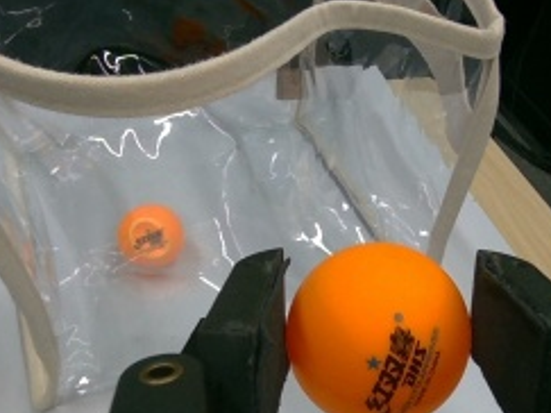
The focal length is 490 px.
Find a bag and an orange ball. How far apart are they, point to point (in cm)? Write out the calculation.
Bag: at (295, 123), depth ≈ 43.6 cm
Orange ball: at (377, 321), depth ≈ 7.6 cm
Offset in the image plane ≈ 13.7 cm
Depth offset = 43.6 − 7.6 = 36.0 cm
Straight-line distance = √(offset in the image plane² + depth offset²) = √(13.7² + 36.0²) = 38.5 cm
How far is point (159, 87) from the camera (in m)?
0.117
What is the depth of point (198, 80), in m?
0.123
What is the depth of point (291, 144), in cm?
42.2
